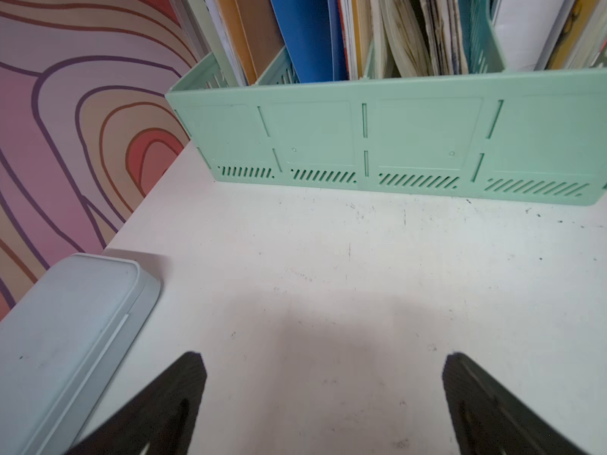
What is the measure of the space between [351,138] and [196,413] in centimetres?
17.5

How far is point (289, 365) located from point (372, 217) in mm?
119

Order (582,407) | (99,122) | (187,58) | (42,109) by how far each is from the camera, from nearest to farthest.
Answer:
(582,407)
(42,109)
(99,122)
(187,58)

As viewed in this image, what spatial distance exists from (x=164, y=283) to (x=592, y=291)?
0.951 feet

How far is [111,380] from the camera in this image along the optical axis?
0.175m

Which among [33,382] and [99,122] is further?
[99,122]

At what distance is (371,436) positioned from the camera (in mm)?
125

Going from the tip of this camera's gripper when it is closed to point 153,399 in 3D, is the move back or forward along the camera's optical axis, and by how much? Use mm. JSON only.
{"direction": "back", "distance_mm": 20}

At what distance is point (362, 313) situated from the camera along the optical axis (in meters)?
0.161

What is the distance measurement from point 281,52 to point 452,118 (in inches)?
6.02

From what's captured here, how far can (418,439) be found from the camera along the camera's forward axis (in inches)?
4.72

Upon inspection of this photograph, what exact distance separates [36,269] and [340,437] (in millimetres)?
297

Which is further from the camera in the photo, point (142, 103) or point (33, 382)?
point (142, 103)

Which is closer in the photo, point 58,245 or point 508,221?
point 508,221

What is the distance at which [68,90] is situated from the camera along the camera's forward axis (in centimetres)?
26.9

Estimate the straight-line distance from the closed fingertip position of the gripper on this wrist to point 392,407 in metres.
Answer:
0.064

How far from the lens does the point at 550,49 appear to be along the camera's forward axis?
170mm

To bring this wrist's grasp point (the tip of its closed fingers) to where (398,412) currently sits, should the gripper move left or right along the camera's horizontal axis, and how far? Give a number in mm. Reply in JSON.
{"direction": "right", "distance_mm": 42}

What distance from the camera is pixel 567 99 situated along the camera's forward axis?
13.0 cm

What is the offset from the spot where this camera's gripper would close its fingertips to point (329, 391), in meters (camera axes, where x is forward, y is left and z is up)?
(0.045, -0.008, -0.035)

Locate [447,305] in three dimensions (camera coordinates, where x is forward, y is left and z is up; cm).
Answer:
(15.1, -8.9, -4.5)

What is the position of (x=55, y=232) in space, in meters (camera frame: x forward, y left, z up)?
(0.263, 0.238, -0.004)

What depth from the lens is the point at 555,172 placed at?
0.161 metres

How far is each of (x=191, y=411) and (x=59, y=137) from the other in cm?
29.8

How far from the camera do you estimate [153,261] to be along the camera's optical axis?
0.758 feet

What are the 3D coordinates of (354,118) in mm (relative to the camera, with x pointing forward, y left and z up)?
(176, -36, 72)

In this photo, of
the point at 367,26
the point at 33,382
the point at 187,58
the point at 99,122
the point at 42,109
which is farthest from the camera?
the point at 187,58
